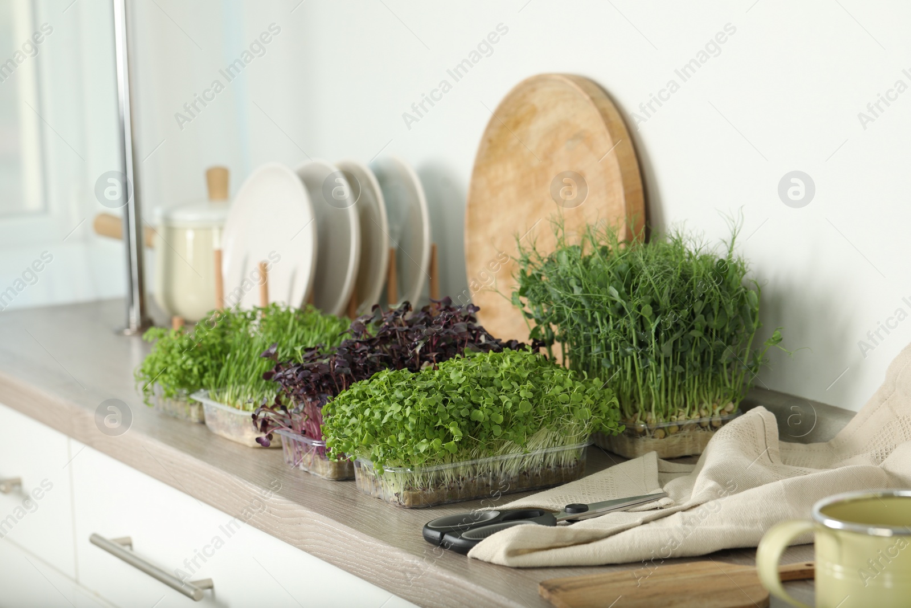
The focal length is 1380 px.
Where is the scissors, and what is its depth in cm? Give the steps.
Pixel: (505, 519)
Edges: (425, 535), (665, 495)
Span in pixels = √((665 − 425)² + (535 − 495)²) = 243 px
Real span ≈ 18.1 cm
Depth = focal length × real span / span in pixels = 1380 × 18.1 / 243 = 102.8 cm
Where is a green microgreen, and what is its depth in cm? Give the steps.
Pixel: (467, 409)
Edges: (325, 423), (615, 398)
Span in pixels = √((615 − 325)² + (423 − 398)²) = 291 px
Real span ≈ 22.7 cm
Depth = focal length × real span / span in pixels = 1380 × 22.7 / 291 = 107.6 cm
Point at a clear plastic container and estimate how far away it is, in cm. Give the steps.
Pixel: (473, 477)
Edges: (360, 488), (584, 464)
Span in pixels = √((584 − 360)² + (488 − 464)²) = 225 px
Real span ≈ 17.9 cm
Depth = focal length × real span / span in pixels = 1380 × 17.9 / 225 = 109.8 cm
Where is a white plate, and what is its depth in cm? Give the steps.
Pixel: (333, 235)
Edges: (324, 160), (341, 314)
Span in pixels = √((341 − 324)² + (314 − 160)²) = 155 px
Real span ≈ 17.6 cm
Depth = focal length × real span / span in pixels = 1380 × 17.6 / 155 = 156.7 cm
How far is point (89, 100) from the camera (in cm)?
197.1
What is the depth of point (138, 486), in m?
1.291
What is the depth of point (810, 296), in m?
1.198
